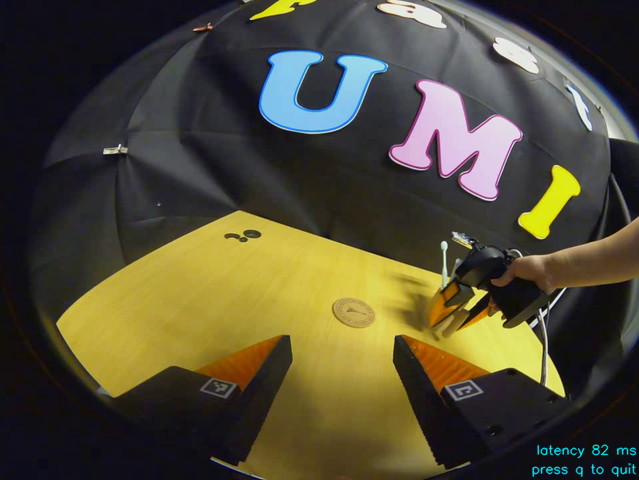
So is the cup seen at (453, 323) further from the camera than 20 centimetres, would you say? Yes.
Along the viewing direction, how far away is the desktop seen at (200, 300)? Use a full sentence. Looking through the camera, the desktop seen at (200, 300) is about 32.2 centimetres away.
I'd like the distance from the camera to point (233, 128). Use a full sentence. Point (233, 128) sits 49.8 centimetres from the camera.
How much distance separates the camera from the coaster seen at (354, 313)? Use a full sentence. From where the picture was taken, the coaster seen at (354, 313) is about 39.6 centimetres away.
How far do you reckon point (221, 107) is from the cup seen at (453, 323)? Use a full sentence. The estimated distance from the cup seen at (453, 323) to point (221, 107) is 84.3 centimetres.
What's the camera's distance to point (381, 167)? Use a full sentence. Point (381, 167) lies at roughly 51.3 centimetres from the camera.
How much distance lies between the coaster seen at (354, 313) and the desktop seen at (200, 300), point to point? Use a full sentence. The segment joining the coaster seen at (354, 313) and the desktop seen at (200, 300) has a length of 29.3 centimetres.
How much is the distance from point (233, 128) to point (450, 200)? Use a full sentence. Between point (233, 128) and point (450, 200), the distance is 66.9 centimetres.
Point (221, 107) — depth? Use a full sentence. Relative to the camera, point (221, 107) sits at a depth of 46.0 centimetres.
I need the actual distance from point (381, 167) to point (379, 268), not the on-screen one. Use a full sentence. Point (379, 268) lies at a distance from point (381, 167) of about 32.4 centimetres.
